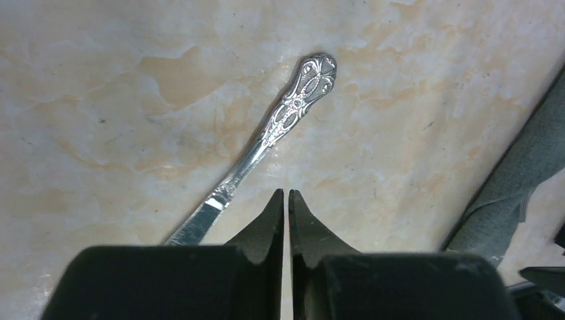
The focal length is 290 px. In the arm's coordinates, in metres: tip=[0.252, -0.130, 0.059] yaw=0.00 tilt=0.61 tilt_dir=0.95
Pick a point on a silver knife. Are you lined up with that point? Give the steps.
Silver knife: pixel (314, 78)
Spot straight below the gripper: (260, 164)
Gap right in the picture: about 0.037 m
Gap up in the picture: about 0.054 m
Picture right, in the arm's axes = (cos(yaw), sin(yaw)) = (cos(0.00), sin(0.00)) = (1.000, 0.000)
Picture up, in the arm's axes = (-sin(yaw), cos(yaw)) = (0.000, 1.000)
Move = gap right * picture right + gap up * picture up = 0.037 * (1.000, 0.000) + 0.054 * (0.000, 1.000) = (0.037, 0.054) m
New position = tip + move = (0.252, -0.130) + (0.037, 0.054) = (0.289, -0.076) m
Distance to move = sqrt(0.037^2 + 0.054^2) = 0.065 m
Lined up (within 0.02 m)? 0.065 >= 0.02, so no
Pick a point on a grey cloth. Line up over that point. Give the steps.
Grey cloth: pixel (532, 161)
Spot straight below the gripper: (260, 164)
Gap right in the picture: about 0.255 m
Gap up in the picture: about -0.026 m
Picture right, in the arm's axes = (cos(yaw), sin(yaw)) = (cos(0.00), sin(0.00)) = (1.000, 0.000)
Picture up, in the arm's axes = (-sin(yaw), cos(yaw)) = (0.000, 1.000)
Move = gap right * picture right + gap up * picture up = 0.255 * (1.000, 0.000) + (-0.026) * (0.000, 1.000) = (0.255, -0.026) m
New position = tip + move = (0.252, -0.130) + (0.255, -0.026) = (0.507, -0.156) m
Distance to move = sqrt(0.255^2 + (-0.026)^2) = 0.256 m
Lined up before moving (within 0.02 m)? 0.256 >= 0.02, so no
